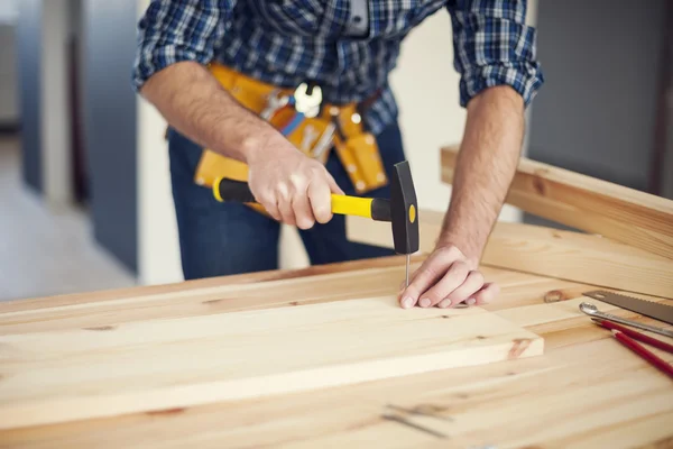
In this image, the depth of the jeans at (254,229) is roughly 1.95 meters.
The estimated depth of the hammer from the camera is 1.49 meters.
Of the spot at pixel (652,258) and the yellow tool pouch, the more distant from the viewpoint is the yellow tool pouch.
Of the spot at pixel (314,112) and the spot at pixel (276,196), the one nearer the lens is the spot at pixel (276,196).
The range from the camera to the spot at pixel (480,7) is 1.81 meters.
